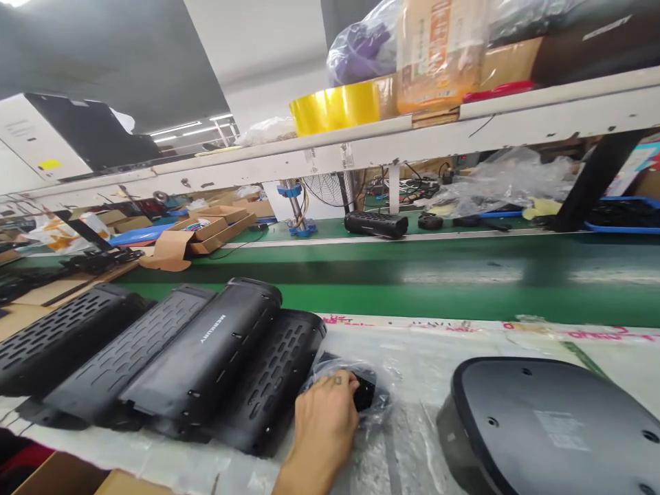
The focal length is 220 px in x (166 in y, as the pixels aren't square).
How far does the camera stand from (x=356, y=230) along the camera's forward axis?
2.829 feet

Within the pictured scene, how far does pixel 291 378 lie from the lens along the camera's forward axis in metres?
0.32

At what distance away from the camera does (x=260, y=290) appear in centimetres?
35.6

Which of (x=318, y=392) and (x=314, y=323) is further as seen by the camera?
(x=314, y=323)

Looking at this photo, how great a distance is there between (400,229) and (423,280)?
0.910ft

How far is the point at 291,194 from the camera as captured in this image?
80.9cm

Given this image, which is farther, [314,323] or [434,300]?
[434,300]

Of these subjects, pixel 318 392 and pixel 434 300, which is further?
pixel 434 300

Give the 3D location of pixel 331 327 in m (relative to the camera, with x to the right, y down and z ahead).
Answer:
(0.003, 0.228, 0.467)

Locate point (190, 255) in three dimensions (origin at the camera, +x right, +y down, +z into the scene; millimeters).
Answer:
(-618, 47, 922)

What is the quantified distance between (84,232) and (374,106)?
1.60 meters

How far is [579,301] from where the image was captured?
1.11 metres

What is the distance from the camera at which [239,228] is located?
42.69 inches

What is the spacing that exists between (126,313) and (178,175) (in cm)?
41.5

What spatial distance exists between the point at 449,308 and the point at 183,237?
1.31 meters

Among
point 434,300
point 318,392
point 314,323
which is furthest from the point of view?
point 434,300

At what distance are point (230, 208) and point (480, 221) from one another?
1.23m

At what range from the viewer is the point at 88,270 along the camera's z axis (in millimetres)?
899

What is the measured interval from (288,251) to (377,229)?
0.41m

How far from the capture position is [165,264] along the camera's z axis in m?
0.89

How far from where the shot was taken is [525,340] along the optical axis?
396 millimetres

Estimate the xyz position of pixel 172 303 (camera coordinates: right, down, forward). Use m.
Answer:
(-0.270, 0.127, 0.353)

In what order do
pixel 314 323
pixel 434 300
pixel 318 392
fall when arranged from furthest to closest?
pixel 434 300, pixel 314 323, pixel 318 392
